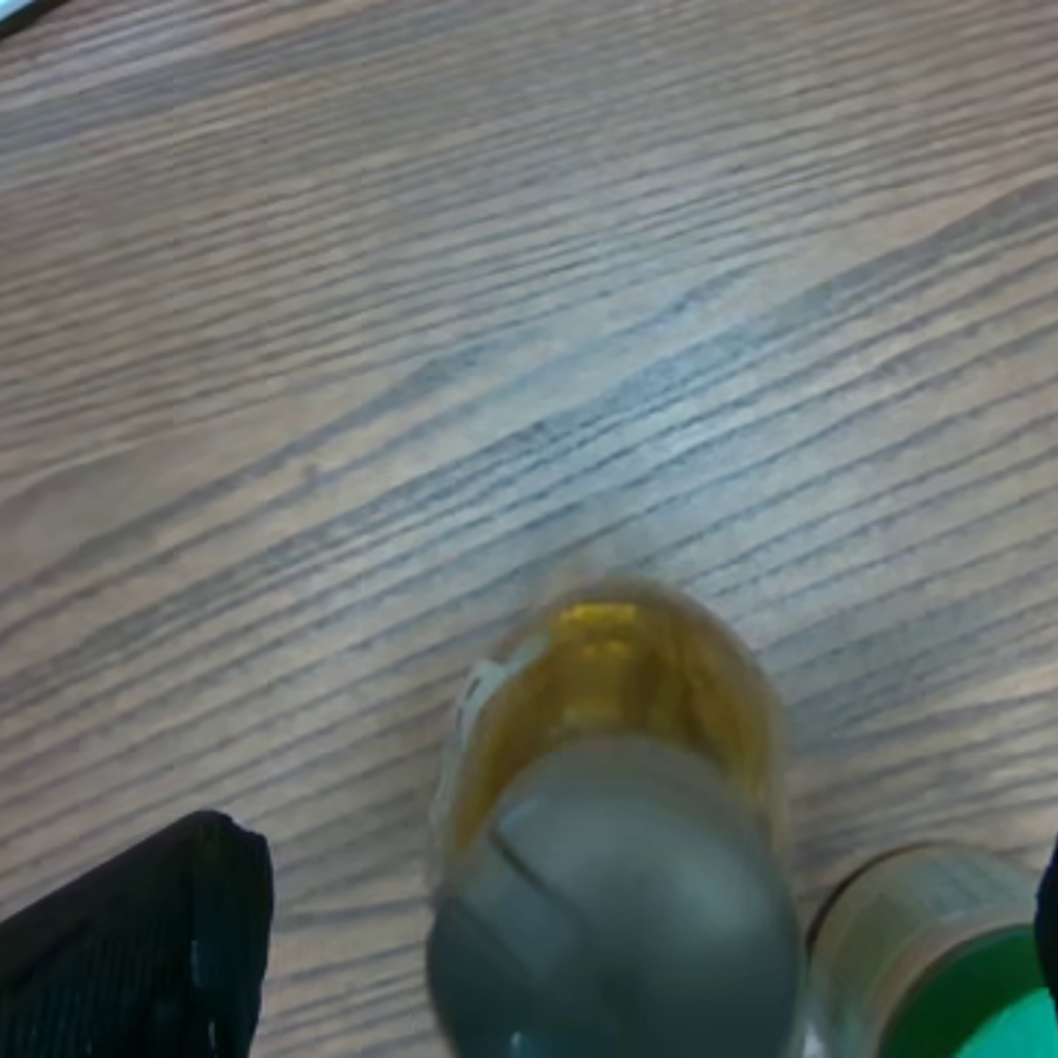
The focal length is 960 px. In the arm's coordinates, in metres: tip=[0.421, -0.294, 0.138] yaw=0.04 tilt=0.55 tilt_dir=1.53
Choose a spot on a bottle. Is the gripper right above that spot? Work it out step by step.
Bottle: pixel (615, 938)
Where the gripper would land: (636, 868)
Gap right in the image ≈ -0.002 m
Gap up in the image ≈ -0.003 m
Image right, in the arm's axes = (cos(yaw), sin(yaw)) = (cos(0.04), sin(0.04)) = (0.999, 0.040)
Image up, in the arm's axes = (-sin(yaw), cos(yaw)) = (-0.040, 0.999)
Move = gap right · image right + gap up · image up = -0.002 · (0.999, 0.040) + (-0.003) · (-0.040, 0.999) = (-0.002, -0.003) m
Goal = tip + move = (0.421, -0.294) + (-0.002, -0.003) = (0.419, -0.297) m
Length of the move = √((-0.002)² + (-0.003)²) = 0.004 m
Lined up (within 0.02 m)? 0.004 < 0.02, so yes
